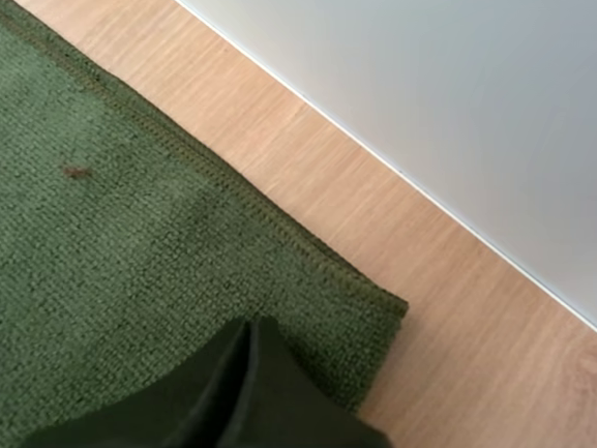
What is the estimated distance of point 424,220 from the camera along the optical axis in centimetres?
13.7

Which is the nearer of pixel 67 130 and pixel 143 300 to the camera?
pixel 143 300

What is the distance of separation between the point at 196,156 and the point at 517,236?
4.35 inches

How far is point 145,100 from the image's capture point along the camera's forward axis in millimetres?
157

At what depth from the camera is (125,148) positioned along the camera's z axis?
0.144m

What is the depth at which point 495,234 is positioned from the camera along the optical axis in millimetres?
130

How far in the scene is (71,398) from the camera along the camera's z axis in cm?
11.6

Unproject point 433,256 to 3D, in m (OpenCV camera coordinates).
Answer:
(0.045, 0.011, 0.133)

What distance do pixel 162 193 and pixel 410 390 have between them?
102 millimetres

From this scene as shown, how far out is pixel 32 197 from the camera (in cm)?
13.8

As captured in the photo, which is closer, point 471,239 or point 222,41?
point 471,239

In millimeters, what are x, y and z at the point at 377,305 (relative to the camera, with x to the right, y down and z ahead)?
(24, 25, 124)

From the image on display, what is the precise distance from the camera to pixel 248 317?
0.402ft

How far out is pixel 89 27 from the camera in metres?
0.173

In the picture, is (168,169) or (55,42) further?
(55,42)

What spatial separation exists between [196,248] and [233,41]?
0.091 m

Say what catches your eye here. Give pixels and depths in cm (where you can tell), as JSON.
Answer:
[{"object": "flat towel", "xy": [78, 274], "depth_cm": 12.9}, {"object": "white wall panel", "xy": [459, 98]}]

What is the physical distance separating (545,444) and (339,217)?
0.090 metres
